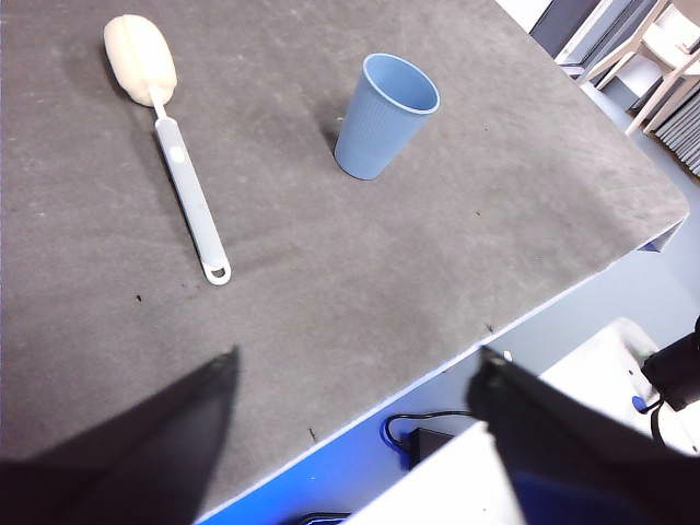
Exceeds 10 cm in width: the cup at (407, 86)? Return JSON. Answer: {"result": false}
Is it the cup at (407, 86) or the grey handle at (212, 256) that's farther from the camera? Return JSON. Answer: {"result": "cup"}
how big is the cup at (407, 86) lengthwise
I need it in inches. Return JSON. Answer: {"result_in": 4.9}
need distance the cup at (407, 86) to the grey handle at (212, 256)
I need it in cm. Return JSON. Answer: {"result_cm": 26.9}
